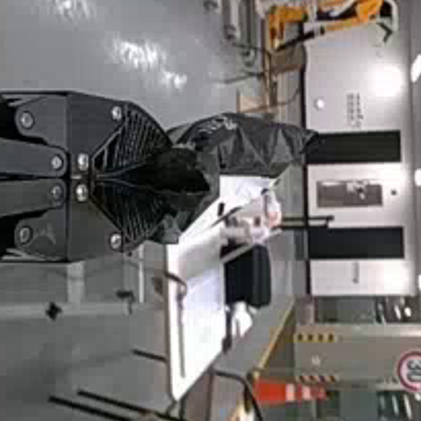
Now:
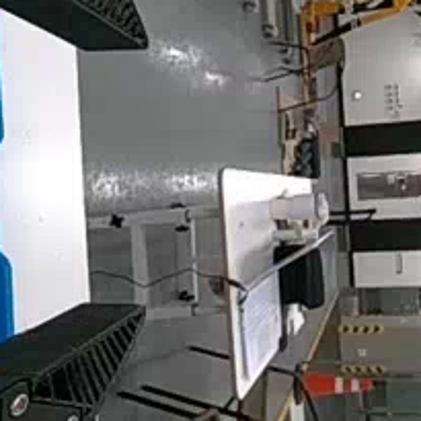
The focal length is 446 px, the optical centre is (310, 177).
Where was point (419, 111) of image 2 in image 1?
[380, 122]
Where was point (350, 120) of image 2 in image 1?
[311, 127]
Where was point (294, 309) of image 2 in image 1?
[240, 308]
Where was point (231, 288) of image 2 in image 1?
[169, 282]
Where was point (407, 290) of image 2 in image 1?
[363, 299]
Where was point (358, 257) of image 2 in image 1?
[315, 265]
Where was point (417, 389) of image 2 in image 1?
[370, 398]
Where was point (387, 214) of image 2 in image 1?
[345, 222]
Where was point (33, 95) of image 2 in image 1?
out of view
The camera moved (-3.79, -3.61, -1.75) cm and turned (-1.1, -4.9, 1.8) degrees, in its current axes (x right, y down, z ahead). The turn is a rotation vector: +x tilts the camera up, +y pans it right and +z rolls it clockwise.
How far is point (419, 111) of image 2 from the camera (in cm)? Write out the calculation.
Same point in image 1: (380, 122)
Lens distortion: small
Corrected for the turn = (380, 122) rotated by (1.1, 4.9, -1.8) degrees = (418, 109)
Shift in y = 109 - 111 = -2 px, too small to triangulate
Depth ~ 843.9 cm
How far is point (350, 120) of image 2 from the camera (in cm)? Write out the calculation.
Same point in image 1: (311, 127)
Lens distortion: small
Corrected for the turn = (311, 127) rotated by (1.1, 4.9, -1.8) degrees = (348, 117)
Shift in y = 117 - 120 = -3 px, too small to triangulate
Depth ~ 862.6 cm
